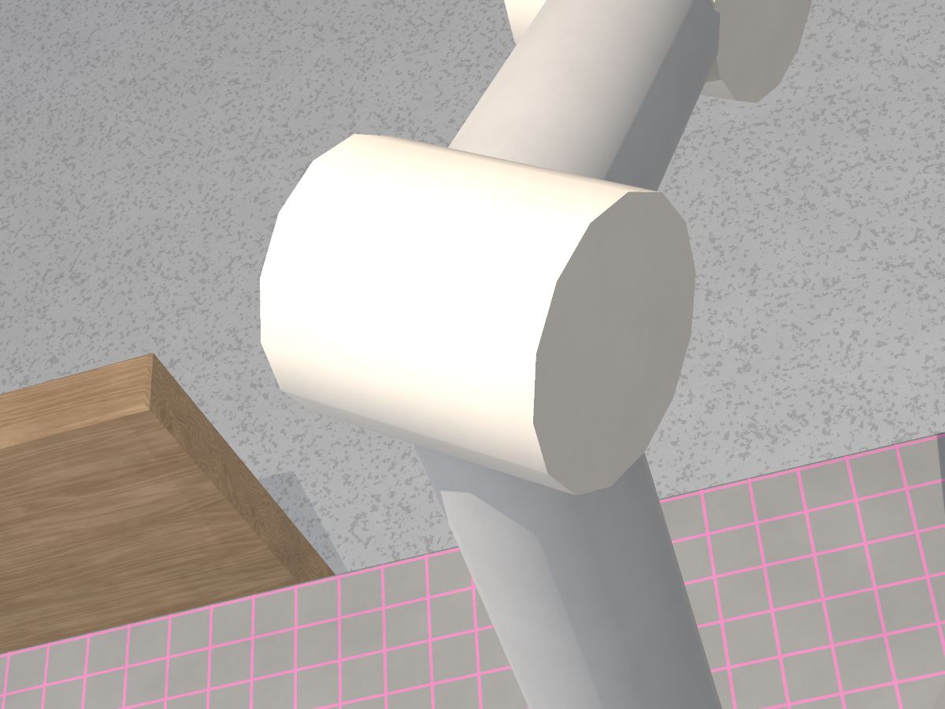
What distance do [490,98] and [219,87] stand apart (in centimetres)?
230.7

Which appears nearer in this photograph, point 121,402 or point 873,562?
point 873,562

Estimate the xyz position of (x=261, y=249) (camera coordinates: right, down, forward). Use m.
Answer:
(-0.296, -0.148, 2.586)

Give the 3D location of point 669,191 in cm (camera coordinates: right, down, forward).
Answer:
(25.6, -21.1, 239.1)

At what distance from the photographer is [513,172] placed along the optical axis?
0.49 metres

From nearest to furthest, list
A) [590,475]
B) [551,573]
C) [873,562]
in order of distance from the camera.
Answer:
1. [590,475]
2. [551,573]
3. [873,562]

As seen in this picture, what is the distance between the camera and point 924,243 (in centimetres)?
220.7

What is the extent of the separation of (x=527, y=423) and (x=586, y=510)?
0.08 metres

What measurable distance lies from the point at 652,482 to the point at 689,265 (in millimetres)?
89

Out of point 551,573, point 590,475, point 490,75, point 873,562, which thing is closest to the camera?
point 590,475

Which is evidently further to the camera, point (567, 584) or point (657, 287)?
point (567, 584)

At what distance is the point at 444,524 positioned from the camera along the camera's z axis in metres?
2.21

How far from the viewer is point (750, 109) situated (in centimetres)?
242.5

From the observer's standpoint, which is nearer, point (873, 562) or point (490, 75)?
point (873, 562)

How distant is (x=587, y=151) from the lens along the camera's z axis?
1.763 ft

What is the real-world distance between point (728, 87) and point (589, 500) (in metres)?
0.21

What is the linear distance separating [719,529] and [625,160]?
1.479 ft

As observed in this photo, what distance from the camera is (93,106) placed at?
114.14 inches

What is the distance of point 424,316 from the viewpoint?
0.47 meters

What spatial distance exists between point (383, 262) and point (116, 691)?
0.62 m

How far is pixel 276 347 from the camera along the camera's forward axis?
0.51 metres

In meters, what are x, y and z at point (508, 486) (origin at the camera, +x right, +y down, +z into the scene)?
(0.010, 0.037, 0.521)

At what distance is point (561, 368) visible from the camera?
1.538 feet
